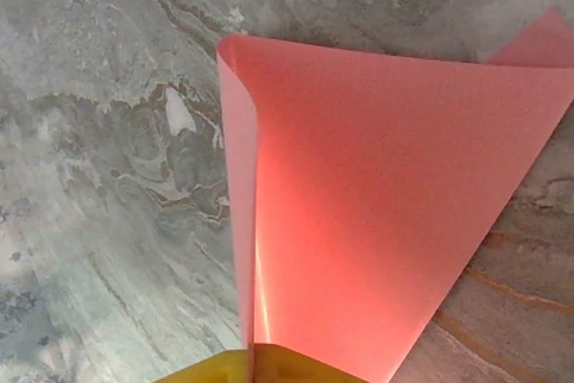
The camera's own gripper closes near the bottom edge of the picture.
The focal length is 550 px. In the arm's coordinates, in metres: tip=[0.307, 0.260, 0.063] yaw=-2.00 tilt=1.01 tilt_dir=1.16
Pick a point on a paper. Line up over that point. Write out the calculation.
Paper: at (376, 167)
Spot straight below the gripper: (424, 286)
Gap right in the image ≈ -0.012 m
Gap up in the image ≈ 0.024 m
Image right, in the arm's axes = (cos(yaw), sin(yaw)) = (cos(-2.00), sin(-2.00)) = (-0.416, -0.909)
Image up, in the arm's axes = (-sin(yaw), cos(yaw)) = (0.909, -0.416)
Move = gap right · image right + gap up · image up = -0.012 · (-0.416, -0.909) + 0.024 · (0.909, -0.416) = (0.027, 0.001) m
Target = tip + move = (0.307, 0.260) + (0.027, 0.001) = (0.334, 0.261) m
Length of the move = √(0.027² + 0.001²) = 0.027 m
Lined up before moving (within 0.02 m)? 0.027 ≥ 0.02, so no
